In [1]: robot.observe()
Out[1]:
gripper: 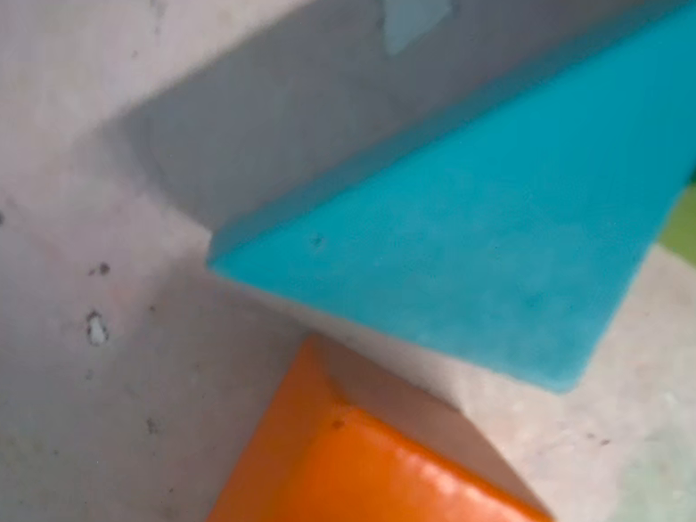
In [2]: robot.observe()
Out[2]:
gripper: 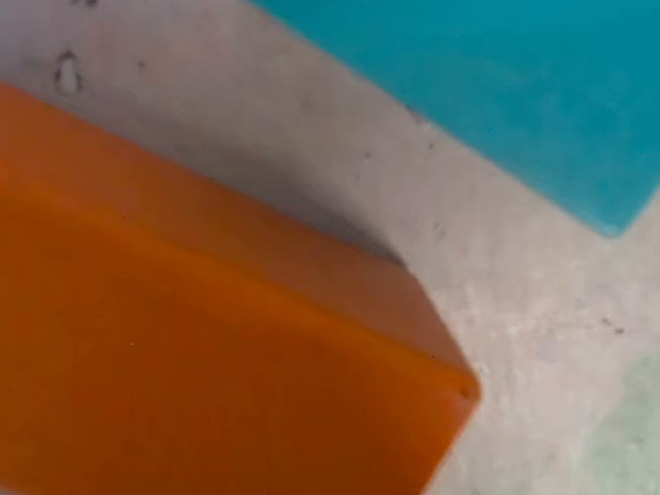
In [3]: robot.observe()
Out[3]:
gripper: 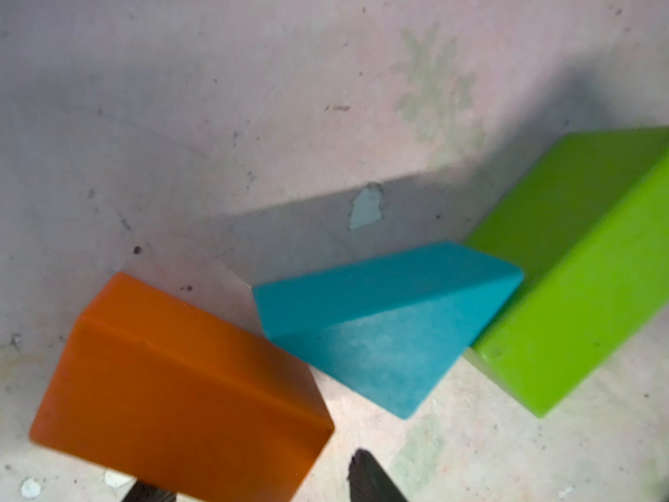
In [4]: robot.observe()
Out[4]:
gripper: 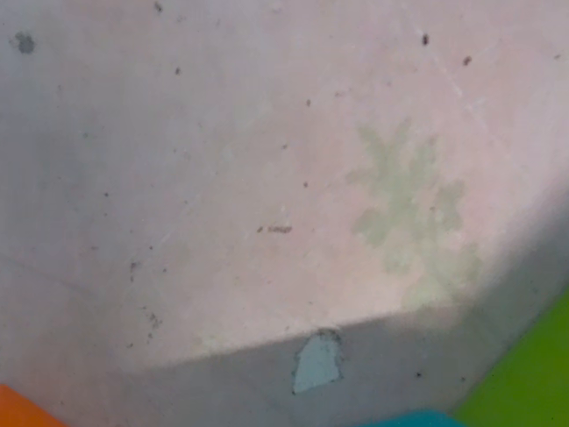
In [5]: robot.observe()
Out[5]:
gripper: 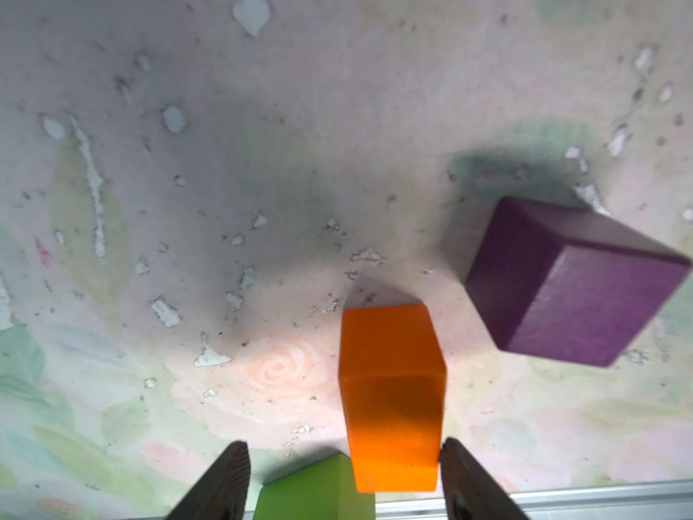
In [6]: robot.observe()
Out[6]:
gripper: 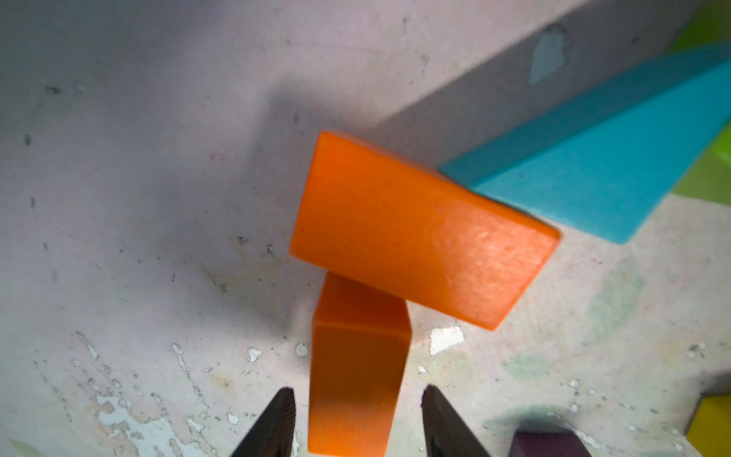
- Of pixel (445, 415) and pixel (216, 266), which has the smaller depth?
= pixel (445, 415)
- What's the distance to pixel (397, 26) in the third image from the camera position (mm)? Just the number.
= 86
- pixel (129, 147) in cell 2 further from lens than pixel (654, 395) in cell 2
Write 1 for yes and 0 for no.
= 0
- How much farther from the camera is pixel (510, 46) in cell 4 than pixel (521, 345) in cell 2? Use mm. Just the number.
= 23
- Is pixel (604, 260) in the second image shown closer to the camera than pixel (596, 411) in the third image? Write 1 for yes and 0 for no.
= 1
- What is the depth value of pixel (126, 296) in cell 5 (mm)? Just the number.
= 103
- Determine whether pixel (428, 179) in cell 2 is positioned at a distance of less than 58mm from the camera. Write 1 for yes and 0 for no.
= 0
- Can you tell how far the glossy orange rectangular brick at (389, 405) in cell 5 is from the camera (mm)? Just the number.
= 81
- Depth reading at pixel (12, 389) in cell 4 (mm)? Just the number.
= 92
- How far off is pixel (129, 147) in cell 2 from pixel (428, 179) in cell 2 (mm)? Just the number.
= 37
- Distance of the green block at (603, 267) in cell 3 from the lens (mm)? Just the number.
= 86
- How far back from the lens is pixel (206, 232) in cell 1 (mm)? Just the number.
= 82
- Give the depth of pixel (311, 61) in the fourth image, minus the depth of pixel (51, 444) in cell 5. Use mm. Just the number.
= -45
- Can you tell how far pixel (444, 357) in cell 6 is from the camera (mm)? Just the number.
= 109
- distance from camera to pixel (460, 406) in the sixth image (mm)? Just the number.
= 121
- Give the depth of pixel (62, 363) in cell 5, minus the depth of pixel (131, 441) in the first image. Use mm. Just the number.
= 36
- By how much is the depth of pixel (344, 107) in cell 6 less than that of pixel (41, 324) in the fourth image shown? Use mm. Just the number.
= 21
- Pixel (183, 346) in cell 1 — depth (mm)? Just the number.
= 84
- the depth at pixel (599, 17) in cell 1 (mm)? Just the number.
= 85
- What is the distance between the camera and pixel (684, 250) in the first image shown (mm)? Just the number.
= 88
